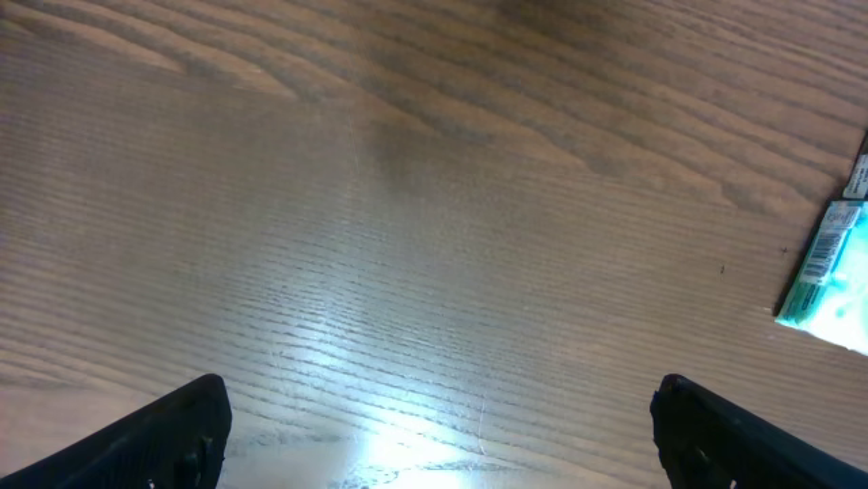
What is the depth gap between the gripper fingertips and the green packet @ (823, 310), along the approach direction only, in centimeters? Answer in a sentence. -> The remaining forward travel before the fingers are even with the green packet @ (823, 310) is 12.5 centimeters.
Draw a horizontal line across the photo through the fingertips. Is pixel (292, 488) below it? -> Yes.
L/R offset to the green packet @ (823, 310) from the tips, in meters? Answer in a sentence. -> The lateral move that lines the hand up with the green packet @ (823, 310) is 0.208 meters to the right.
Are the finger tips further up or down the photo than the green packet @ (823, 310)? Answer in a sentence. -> In the photo, the finger tips appear further down.
